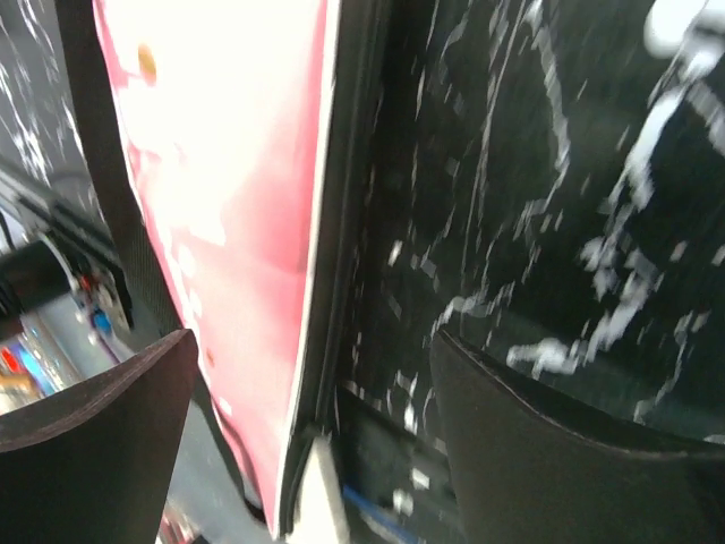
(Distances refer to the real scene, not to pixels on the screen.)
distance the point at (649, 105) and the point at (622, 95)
0.6 centimeters.
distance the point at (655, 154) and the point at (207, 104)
13.0 centimeters.
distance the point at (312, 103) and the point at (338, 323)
8.1 centimeters.
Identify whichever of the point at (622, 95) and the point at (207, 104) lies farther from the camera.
The point at (207, 104).
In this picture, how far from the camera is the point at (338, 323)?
18.1 centimeters.
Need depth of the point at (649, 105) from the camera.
11.5 centimeters.
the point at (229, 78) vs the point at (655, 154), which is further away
The point at (229, 78).
